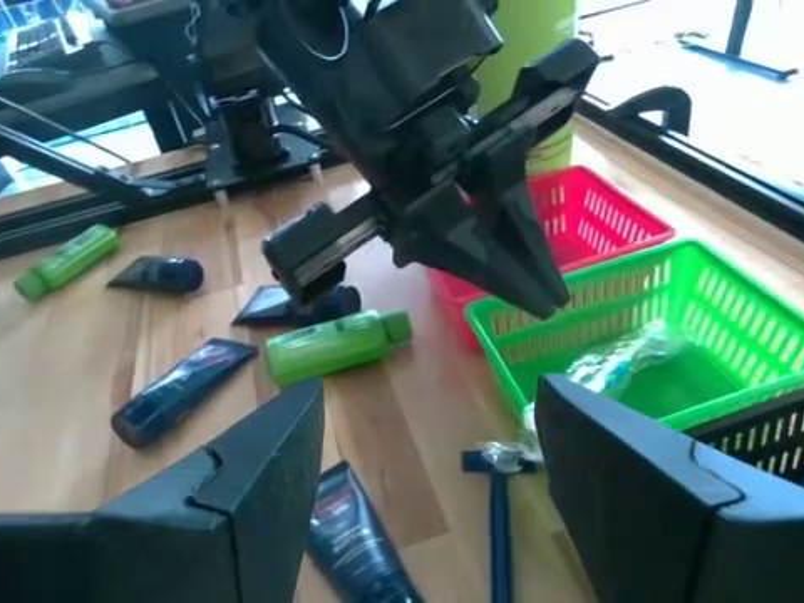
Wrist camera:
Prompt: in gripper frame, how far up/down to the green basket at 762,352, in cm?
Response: Go 7.1 cm down.

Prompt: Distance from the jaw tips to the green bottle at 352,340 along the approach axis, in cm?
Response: It's 22.8 cm.

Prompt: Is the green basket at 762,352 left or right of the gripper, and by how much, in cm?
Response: Best guess: 18.9 cm right.

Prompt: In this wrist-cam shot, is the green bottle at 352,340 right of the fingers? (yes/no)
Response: No

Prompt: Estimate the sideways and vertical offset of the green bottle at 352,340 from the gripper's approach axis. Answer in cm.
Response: Shift 3.4 cm left and 9.2 cm down.

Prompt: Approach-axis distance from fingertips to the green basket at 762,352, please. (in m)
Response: Approx. 0.165 m.

